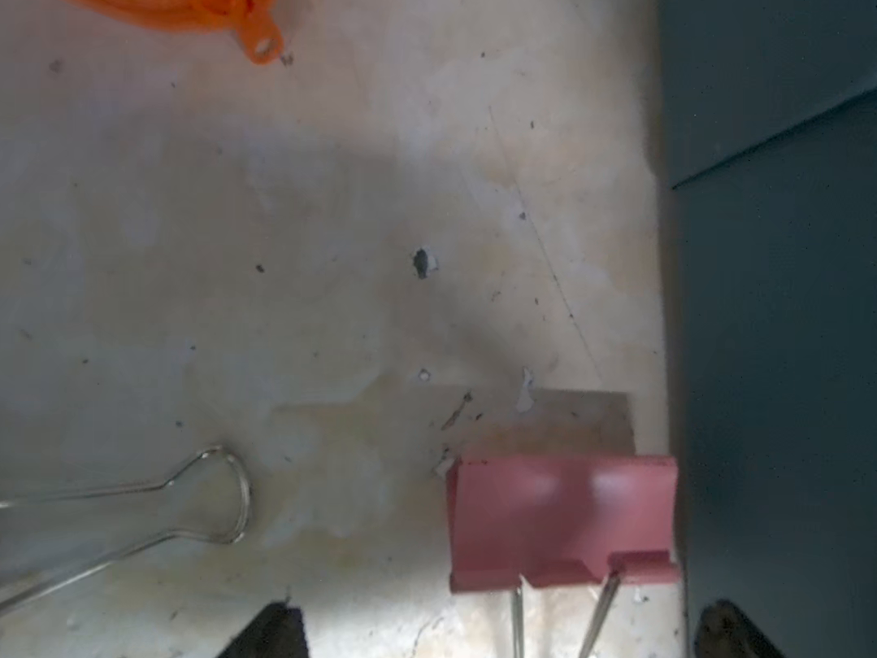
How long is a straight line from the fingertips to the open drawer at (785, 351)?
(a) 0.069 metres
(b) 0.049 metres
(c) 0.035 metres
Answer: (a)
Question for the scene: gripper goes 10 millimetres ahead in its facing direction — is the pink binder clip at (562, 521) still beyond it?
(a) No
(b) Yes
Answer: (b)
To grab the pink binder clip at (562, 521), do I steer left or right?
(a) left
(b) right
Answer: (b)
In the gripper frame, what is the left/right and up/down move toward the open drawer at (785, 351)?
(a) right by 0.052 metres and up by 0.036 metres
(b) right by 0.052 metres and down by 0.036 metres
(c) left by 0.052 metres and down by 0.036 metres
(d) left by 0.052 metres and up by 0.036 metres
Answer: (a)
